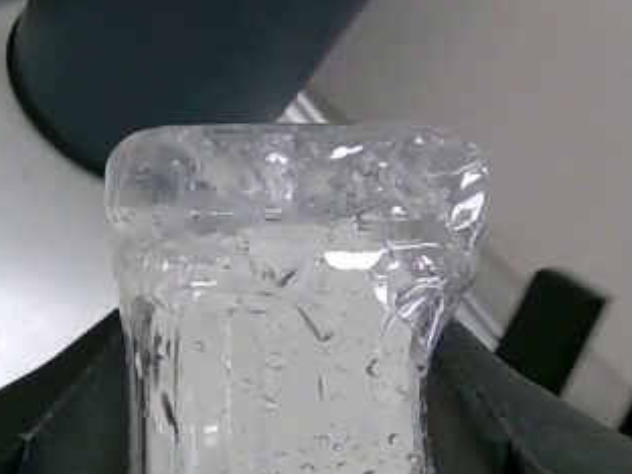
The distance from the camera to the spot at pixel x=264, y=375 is 13 cm.
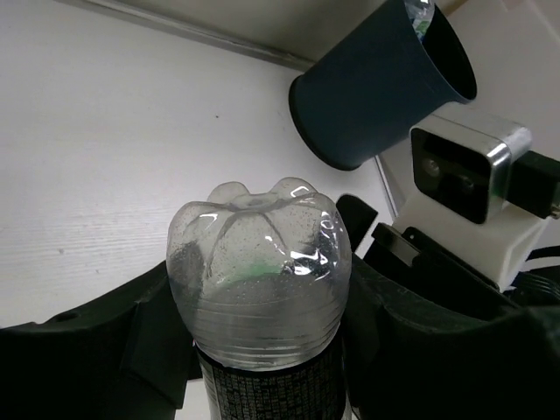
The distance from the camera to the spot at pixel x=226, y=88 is 58 cm.
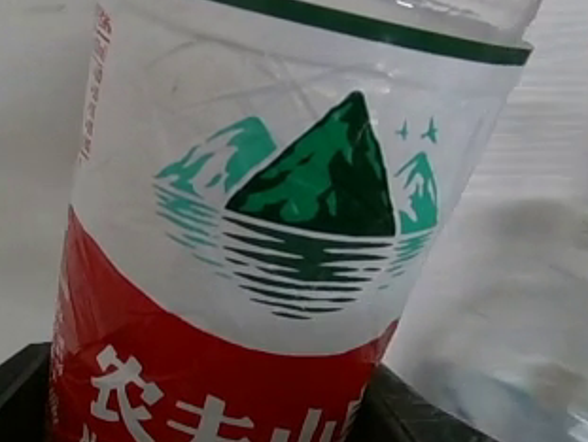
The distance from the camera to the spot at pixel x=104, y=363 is 10 cm.
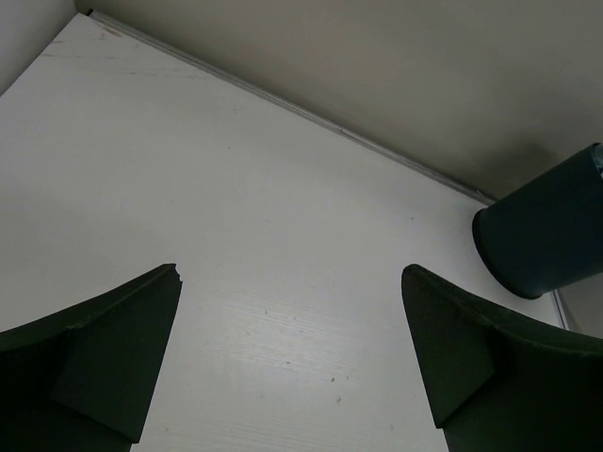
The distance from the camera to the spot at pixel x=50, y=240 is 43 cm.
